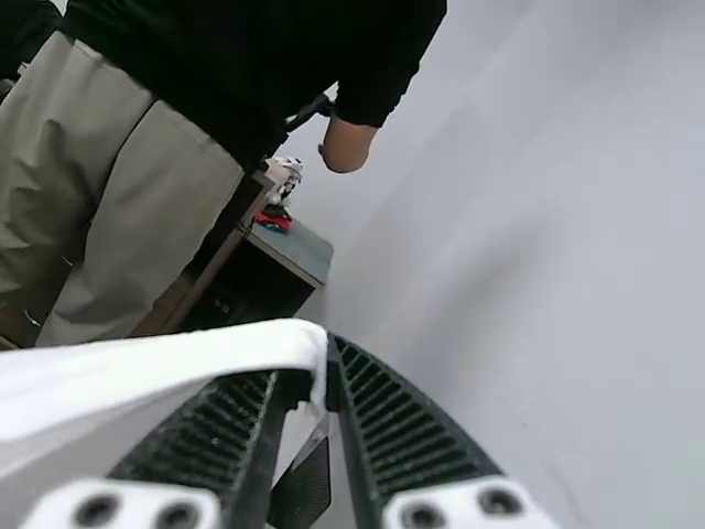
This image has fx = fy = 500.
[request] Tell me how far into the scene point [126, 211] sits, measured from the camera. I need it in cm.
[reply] The estimated depth of point [126, 211] from the camera is 74.8 cm.
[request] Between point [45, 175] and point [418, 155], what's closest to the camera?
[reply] Point [45, 175] and point [418, 155] differ in depth, and the closer of them is point [45, 175].
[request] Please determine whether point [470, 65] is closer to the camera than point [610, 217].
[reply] no
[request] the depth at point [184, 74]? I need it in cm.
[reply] The camera's distance to point [184, 74] comes out to 69.5 cm.
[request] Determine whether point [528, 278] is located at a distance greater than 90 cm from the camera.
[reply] no
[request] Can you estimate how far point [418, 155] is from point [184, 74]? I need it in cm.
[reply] The distance from point [184, 74] to point [418, 155] is 98.0 cm.
